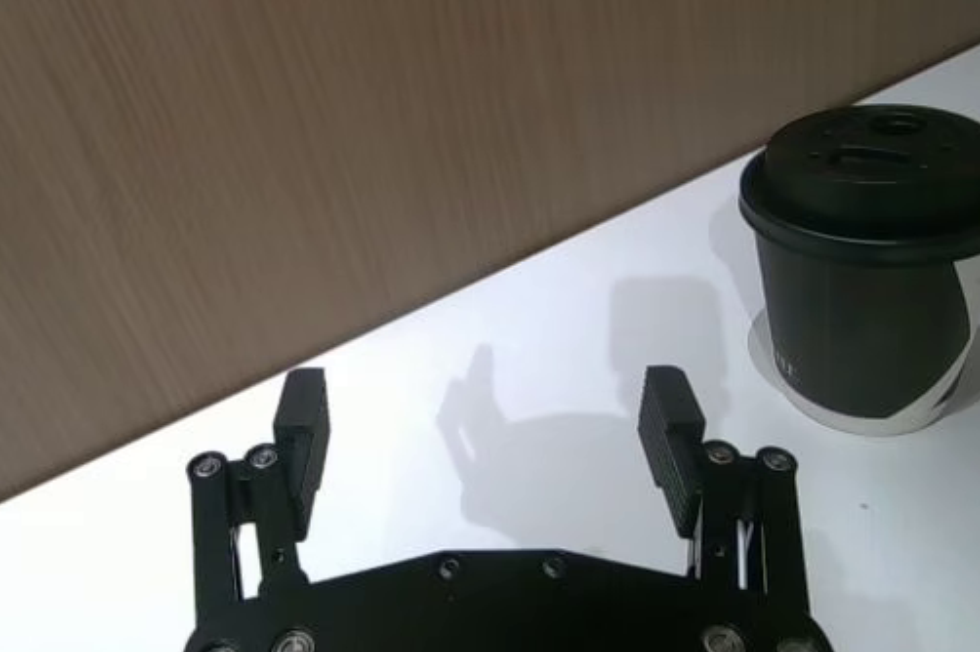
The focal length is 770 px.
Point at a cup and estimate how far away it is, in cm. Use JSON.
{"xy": [887, 274], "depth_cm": 23.3}
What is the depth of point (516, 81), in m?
0.39
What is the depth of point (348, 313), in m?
0.39
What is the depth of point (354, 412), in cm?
34.3
